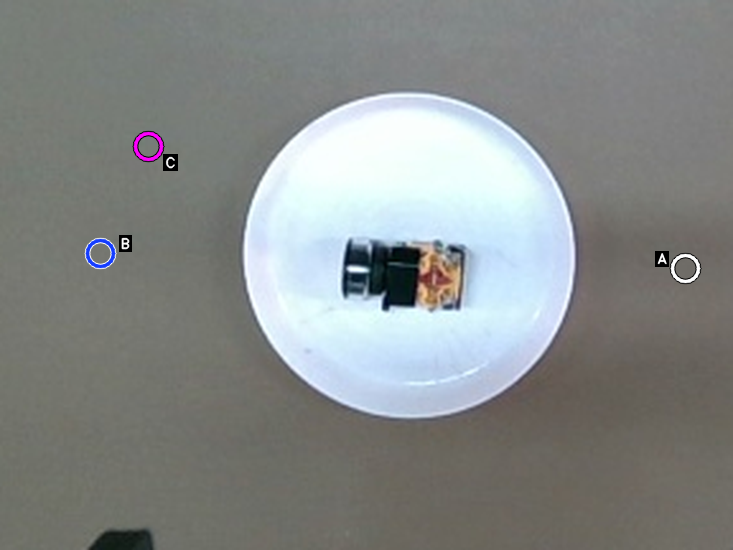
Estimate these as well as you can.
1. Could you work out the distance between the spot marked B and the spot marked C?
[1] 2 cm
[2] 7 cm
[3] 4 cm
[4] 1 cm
2
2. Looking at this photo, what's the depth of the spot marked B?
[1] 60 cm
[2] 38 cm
1
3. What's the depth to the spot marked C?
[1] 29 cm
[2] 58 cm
2
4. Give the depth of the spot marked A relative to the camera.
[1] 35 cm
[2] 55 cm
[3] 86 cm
2
